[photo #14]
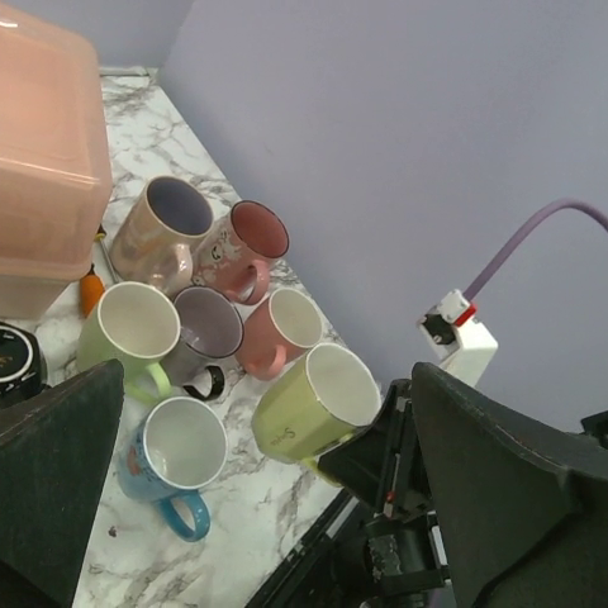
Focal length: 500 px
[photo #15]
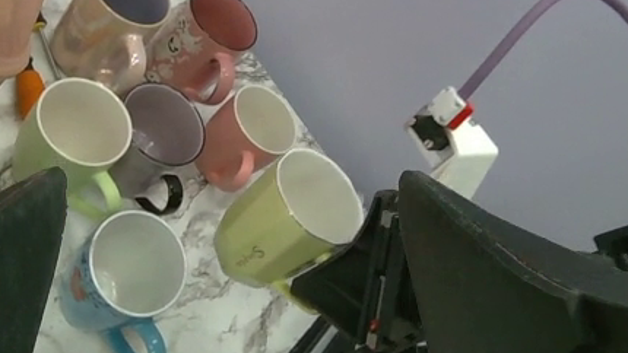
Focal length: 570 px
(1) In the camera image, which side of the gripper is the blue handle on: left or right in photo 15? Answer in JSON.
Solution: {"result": "left"}
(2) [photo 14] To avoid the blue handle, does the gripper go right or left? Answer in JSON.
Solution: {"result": "right"}
